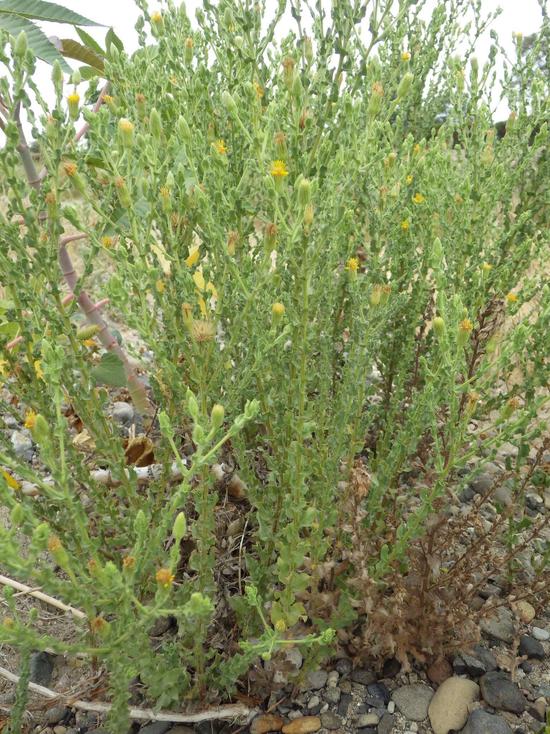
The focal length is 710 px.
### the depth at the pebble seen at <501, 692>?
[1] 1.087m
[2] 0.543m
[2] 0.543m

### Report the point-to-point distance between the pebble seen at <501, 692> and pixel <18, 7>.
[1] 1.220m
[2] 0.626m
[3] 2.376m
[2] 0.626m

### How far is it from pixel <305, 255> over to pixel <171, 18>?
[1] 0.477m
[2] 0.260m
[2] 0.260m

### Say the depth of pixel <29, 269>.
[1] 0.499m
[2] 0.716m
[1] 0.499m

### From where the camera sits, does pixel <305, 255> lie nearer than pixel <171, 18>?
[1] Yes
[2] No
[1] Yes

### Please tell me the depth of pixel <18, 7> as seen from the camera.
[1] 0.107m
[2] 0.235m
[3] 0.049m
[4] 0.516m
[4] 0.516m

